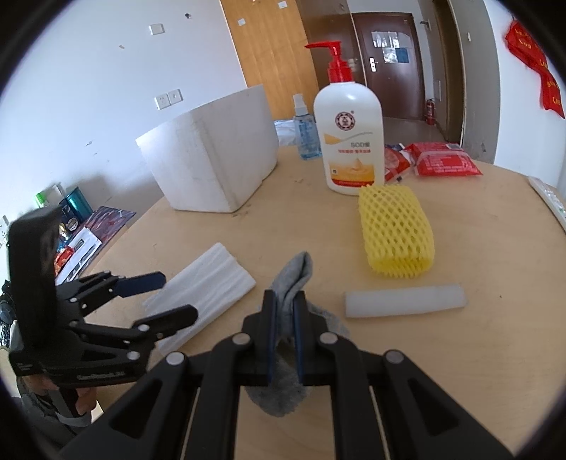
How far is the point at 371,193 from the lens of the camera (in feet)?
0.709

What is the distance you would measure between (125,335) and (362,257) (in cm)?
20.8

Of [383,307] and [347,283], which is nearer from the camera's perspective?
[383,307]

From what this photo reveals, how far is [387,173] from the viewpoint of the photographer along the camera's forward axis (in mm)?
276

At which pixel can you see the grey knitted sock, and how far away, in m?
(293, 276), 0.124 m

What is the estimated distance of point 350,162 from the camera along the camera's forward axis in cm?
23.9

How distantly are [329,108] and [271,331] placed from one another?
0.742 feet

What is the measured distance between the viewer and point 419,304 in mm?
140

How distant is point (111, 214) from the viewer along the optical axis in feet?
1.672

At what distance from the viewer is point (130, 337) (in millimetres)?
105

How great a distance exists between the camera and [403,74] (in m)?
2.336

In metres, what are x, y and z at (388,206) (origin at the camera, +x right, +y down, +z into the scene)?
(0.103, -0.034, 0.194)

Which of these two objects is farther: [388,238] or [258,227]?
[258,227]

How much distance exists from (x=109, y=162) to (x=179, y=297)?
1.001 meters

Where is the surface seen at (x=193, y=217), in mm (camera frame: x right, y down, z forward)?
(-150, -40, 338)

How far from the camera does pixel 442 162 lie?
0.811 feet

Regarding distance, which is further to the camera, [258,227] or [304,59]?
[304,59]

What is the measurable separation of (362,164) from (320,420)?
0.843 feet
